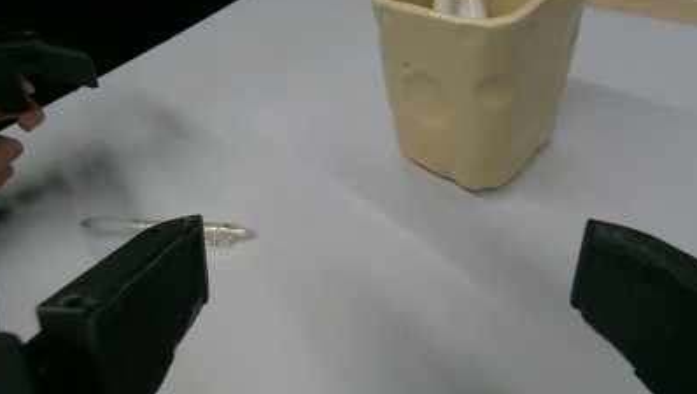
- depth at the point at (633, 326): 74 mm
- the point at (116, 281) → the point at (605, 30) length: 363 mm
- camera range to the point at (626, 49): 276 mm
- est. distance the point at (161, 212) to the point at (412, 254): 192 mm
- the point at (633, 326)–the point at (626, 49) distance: 283 mm
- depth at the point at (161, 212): 287 mm
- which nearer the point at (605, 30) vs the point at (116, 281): the point at (116, 281)
